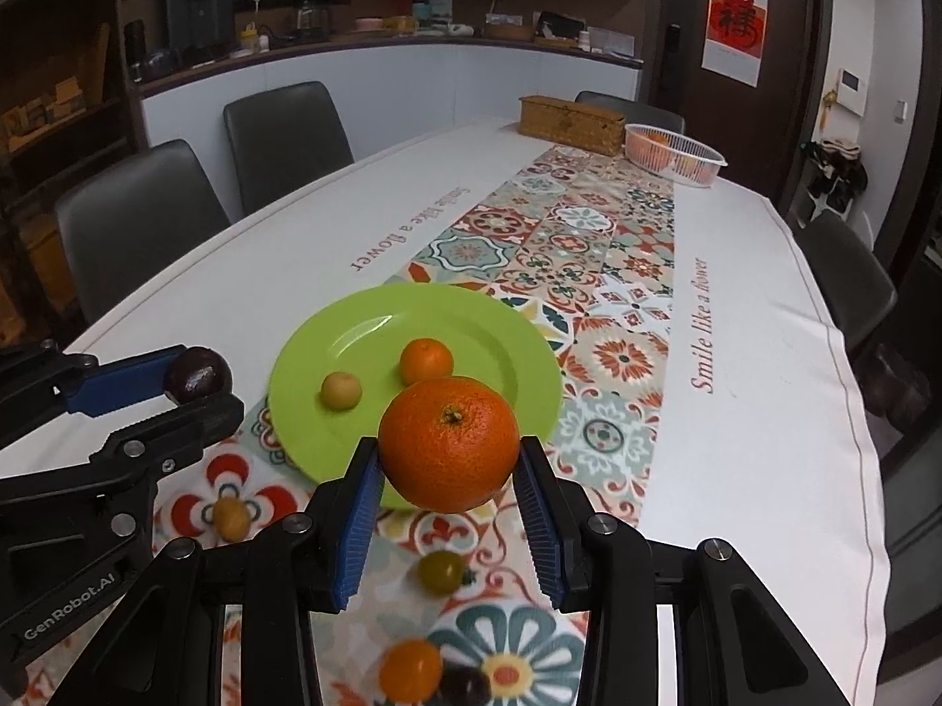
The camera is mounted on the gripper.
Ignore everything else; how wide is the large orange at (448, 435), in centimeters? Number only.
4.0

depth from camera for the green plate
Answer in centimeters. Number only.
34.1

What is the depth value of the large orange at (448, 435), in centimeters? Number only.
10.3

